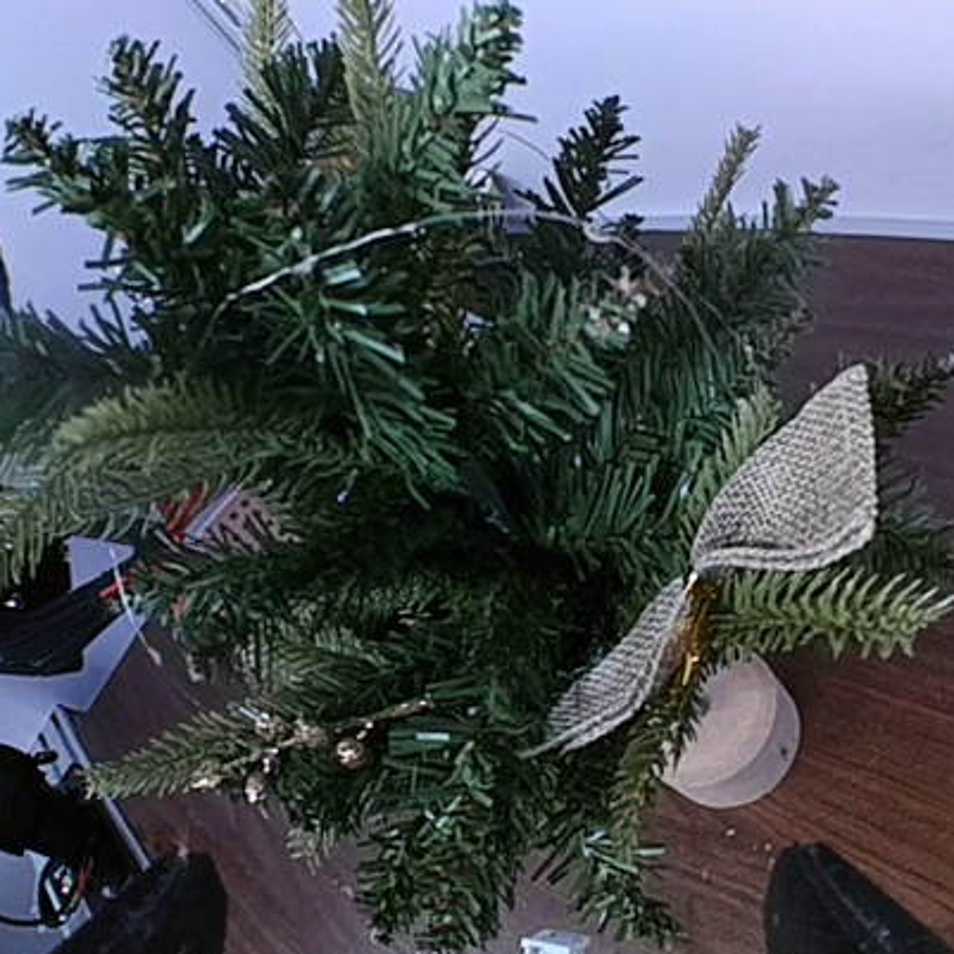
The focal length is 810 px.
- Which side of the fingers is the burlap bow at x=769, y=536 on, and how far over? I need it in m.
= 0.056 right
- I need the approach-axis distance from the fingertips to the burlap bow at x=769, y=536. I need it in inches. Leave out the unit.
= 3.0
